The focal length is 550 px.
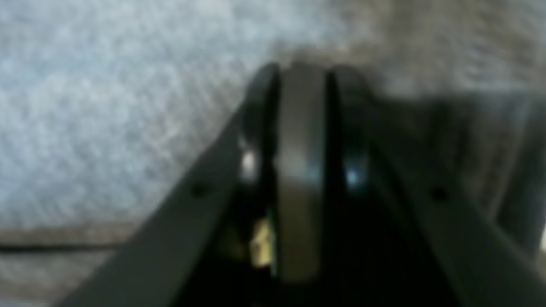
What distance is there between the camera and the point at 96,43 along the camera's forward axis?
117 mm

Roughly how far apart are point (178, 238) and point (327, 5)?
2.21 inches

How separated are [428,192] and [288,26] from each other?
4.7 centimetres

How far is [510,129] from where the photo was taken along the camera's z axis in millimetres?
99

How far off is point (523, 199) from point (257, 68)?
0.058m

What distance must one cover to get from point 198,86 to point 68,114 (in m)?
0.028

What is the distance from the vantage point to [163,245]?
0.246ft

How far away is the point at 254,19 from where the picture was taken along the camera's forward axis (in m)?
0.111

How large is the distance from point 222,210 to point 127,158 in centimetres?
4.1

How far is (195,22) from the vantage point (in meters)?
0.113

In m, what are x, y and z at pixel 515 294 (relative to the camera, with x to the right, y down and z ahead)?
(0.029, 0.017, 0.062)

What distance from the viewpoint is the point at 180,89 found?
0.375 feet

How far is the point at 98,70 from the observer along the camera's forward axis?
0.386 ft

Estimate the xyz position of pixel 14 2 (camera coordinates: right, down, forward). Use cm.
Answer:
(-5.4, -3.2, 12.0)

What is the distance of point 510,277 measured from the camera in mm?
65

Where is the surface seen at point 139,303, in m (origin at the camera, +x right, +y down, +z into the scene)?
(-0.015, 0.018, 0.065)

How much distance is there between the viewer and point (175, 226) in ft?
0.259
